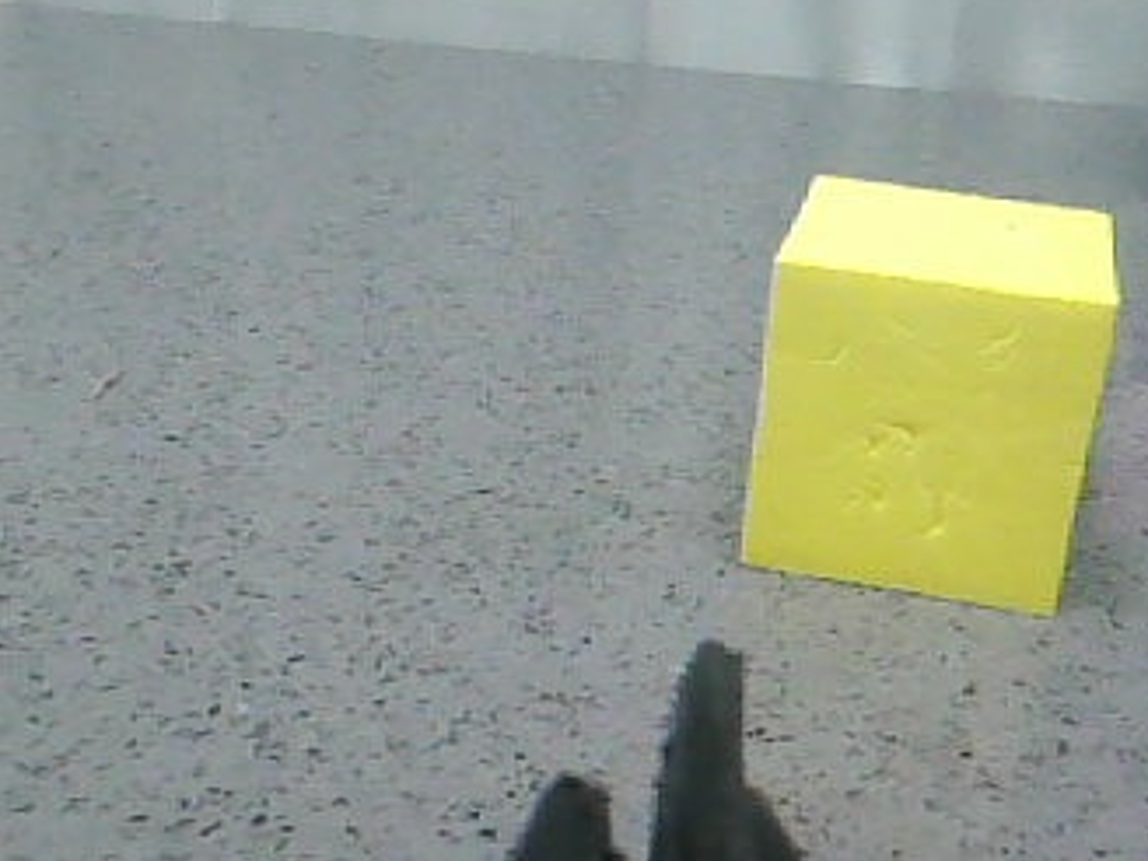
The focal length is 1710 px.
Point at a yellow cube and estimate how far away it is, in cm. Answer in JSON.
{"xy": [936, 358], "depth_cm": 30.4}
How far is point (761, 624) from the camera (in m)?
0.309
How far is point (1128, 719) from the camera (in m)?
0.291
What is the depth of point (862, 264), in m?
0.301
